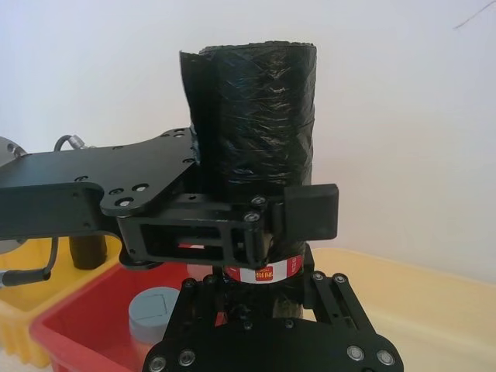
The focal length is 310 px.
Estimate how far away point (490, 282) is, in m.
0.347
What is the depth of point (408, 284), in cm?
33.2
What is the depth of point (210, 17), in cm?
38.3
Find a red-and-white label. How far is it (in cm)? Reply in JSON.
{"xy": [276, 271], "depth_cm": 13.2}
